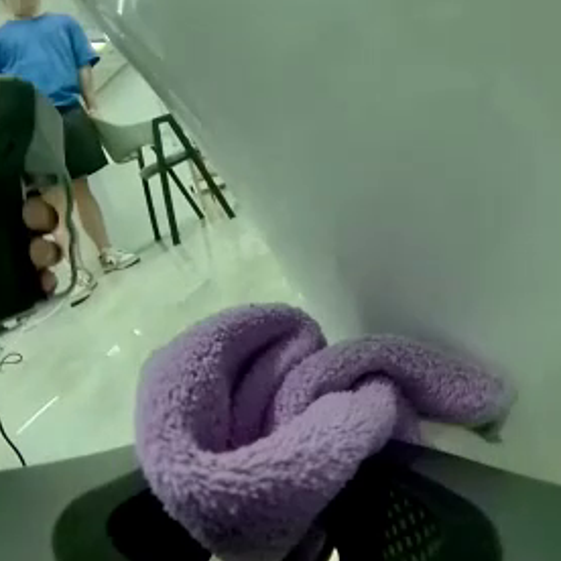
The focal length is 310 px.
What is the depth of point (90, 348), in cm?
74.8
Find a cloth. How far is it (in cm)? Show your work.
Location: (257, 421)
Opposite edges: (245, 306), (354, 473)
Span in pixels = sqrt((354 - 245)^2 + (473 - 306)^2) = 199 px
True span: about 5.3 cm
Distance = focal length * true span / span in pixels = 310 * 5.3 / 199 = 8.3 cm
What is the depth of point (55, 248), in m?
0.123
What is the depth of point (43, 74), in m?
1.017
